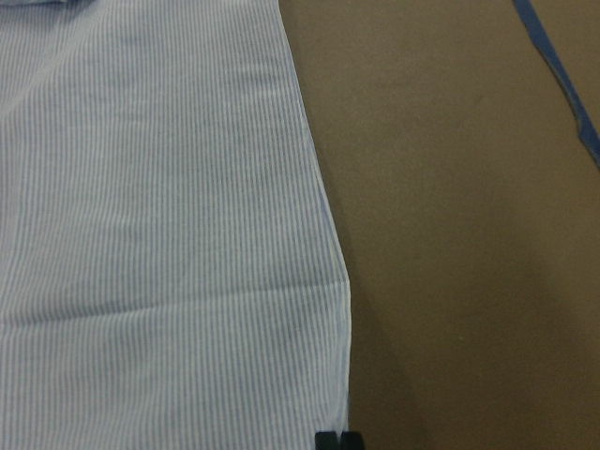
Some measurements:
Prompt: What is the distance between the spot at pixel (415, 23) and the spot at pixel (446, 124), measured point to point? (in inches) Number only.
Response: 2.9

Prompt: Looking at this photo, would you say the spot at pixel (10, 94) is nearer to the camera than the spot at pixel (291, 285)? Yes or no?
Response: no

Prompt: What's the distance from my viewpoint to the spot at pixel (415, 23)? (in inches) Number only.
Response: 10.1

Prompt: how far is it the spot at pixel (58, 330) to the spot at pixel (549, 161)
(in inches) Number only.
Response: 9.7

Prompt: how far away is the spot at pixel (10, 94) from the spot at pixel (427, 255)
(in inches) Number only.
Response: 10.1

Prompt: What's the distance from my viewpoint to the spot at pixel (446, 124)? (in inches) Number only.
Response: 8.9

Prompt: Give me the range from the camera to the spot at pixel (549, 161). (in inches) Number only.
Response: 8.3

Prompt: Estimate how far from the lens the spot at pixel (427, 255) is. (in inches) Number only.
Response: 7.8

